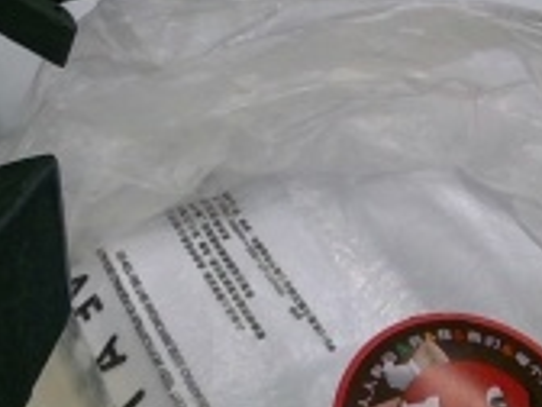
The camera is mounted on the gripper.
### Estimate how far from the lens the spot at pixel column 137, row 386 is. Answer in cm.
That's 26.3 cm.

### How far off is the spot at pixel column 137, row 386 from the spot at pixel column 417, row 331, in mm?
About 119 mm, straight-line.

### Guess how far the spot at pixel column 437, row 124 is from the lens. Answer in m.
Somewhere near 0.287 m.

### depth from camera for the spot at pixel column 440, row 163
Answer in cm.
Around 29.9 cm.

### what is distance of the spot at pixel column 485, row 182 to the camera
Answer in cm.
The depth is 29.6 cm.

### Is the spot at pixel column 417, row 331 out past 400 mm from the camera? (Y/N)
N.

